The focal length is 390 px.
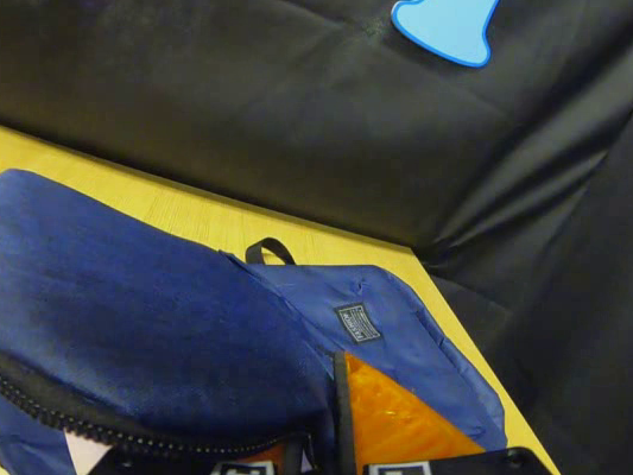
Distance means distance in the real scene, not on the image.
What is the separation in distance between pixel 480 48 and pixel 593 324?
66.9 cm

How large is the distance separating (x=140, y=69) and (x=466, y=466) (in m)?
0.505

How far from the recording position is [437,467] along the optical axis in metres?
0.078

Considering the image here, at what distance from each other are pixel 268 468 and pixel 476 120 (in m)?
0.570

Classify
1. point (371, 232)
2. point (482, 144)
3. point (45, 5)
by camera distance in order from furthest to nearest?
point (371, 232) → point (482, 144) → point (45, 5)

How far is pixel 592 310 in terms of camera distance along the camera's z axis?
0.645 meters

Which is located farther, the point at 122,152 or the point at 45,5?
the point at 122,152

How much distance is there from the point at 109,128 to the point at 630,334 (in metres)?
1.021

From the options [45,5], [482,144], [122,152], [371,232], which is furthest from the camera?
[371,232]

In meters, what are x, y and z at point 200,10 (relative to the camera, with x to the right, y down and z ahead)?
(-0.141, -0.297, 0.354)

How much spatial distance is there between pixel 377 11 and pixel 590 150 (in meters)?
0.527

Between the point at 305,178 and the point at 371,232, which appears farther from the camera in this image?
the point at 371,232

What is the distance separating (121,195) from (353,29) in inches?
14.96

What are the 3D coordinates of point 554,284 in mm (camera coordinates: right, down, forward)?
(525, 134, 723)

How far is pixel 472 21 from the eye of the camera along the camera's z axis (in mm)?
412

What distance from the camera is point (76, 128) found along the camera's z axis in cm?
42.7

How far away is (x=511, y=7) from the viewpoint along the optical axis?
402 millimetres

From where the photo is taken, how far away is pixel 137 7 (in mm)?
333

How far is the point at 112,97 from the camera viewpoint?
1.336 feet

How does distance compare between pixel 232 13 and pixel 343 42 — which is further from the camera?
pixel 343 42

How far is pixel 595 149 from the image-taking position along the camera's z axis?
590 millimetres

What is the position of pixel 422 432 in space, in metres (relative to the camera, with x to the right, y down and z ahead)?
(0.033, 0.072, 0.103)

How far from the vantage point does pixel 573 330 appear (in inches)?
26.55
